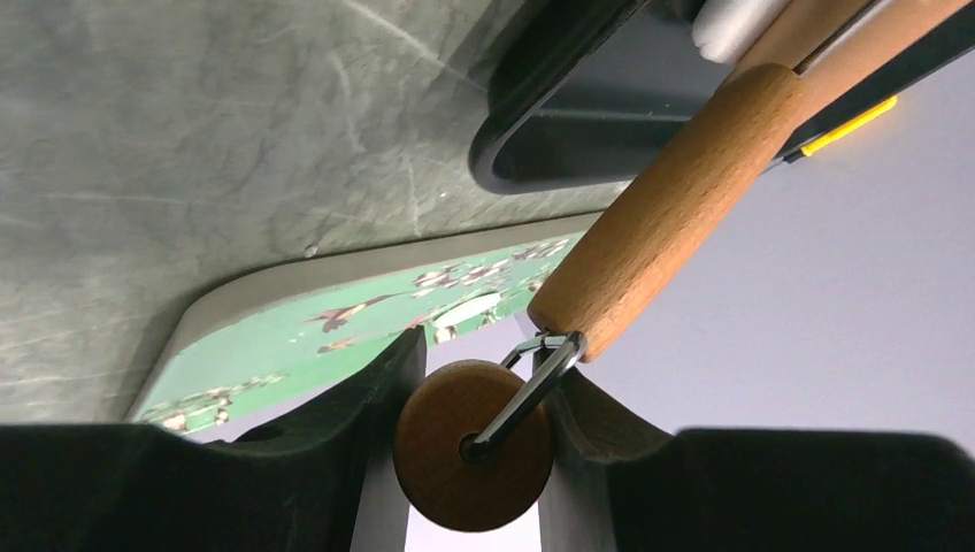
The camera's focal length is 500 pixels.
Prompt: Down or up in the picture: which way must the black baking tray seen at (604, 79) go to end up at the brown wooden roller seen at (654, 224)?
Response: down

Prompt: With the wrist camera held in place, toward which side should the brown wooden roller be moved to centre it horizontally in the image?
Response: left

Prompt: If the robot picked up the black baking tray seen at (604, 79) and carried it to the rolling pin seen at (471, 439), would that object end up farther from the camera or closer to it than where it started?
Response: closer

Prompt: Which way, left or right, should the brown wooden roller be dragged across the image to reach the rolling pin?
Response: left

